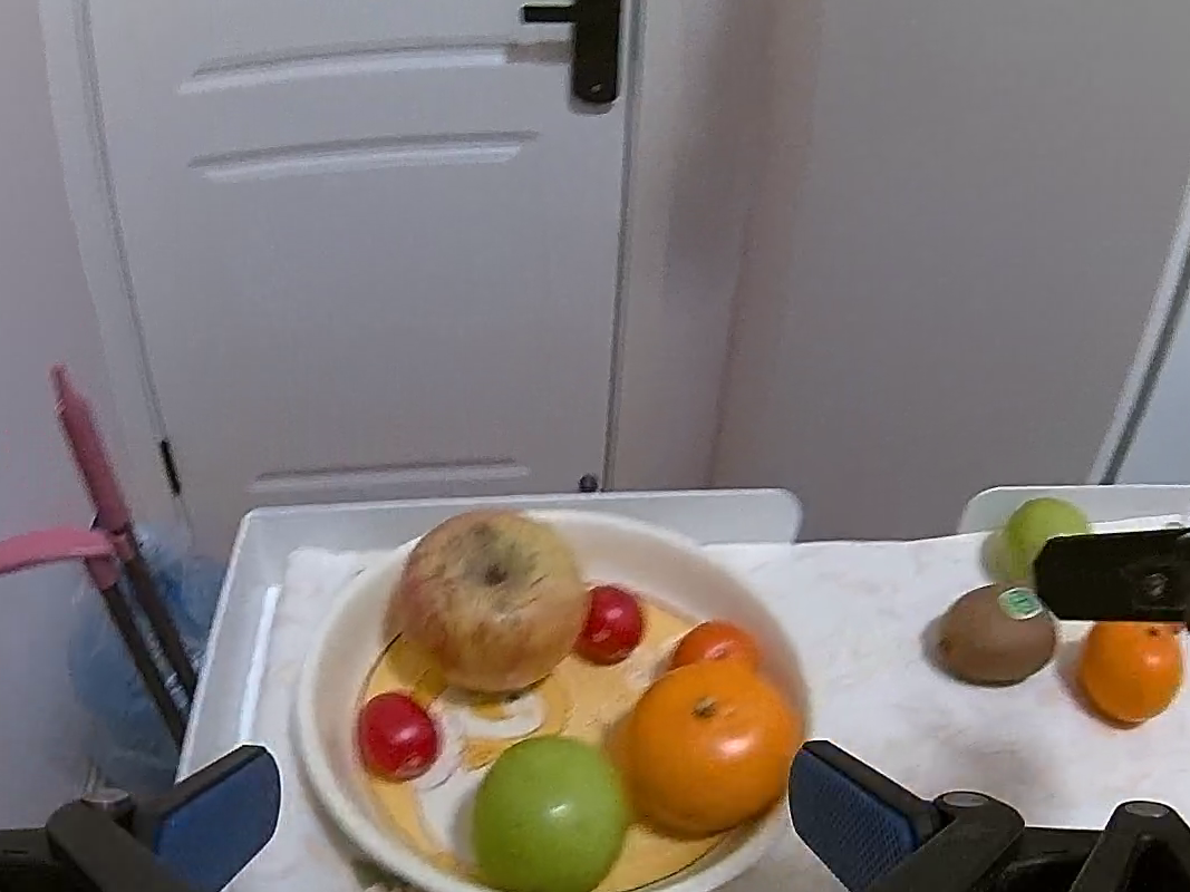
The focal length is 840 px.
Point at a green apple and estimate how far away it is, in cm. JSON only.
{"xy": [548, 822], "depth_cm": 24.6}
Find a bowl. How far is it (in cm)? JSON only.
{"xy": [647, 560], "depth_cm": 38.2}
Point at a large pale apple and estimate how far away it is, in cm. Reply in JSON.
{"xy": [492, 594], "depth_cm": 30.6}
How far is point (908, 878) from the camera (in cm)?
7.7
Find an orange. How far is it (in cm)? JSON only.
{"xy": [709, 736], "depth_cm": 26.9}
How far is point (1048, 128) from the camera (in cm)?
48.8
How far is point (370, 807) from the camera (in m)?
0.290
